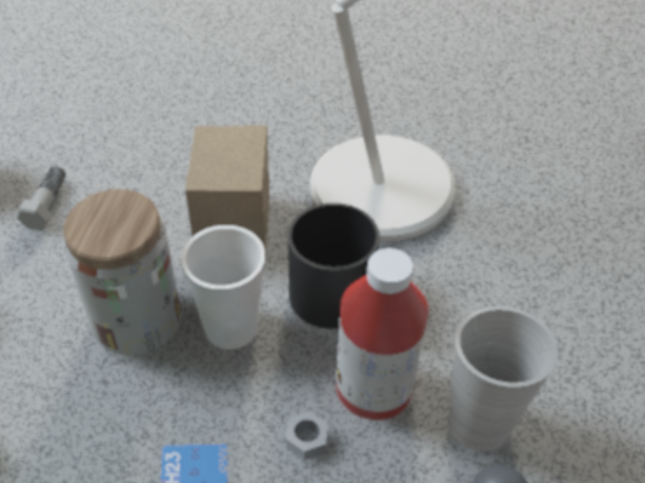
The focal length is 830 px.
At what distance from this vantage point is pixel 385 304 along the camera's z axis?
60.0 cm

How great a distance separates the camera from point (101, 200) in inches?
26.30

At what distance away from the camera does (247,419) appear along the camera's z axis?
2.261 ft

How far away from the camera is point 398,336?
0.61 metres

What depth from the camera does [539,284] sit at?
0.79m

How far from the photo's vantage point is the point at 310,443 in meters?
0.66

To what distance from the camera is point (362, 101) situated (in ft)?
2.46
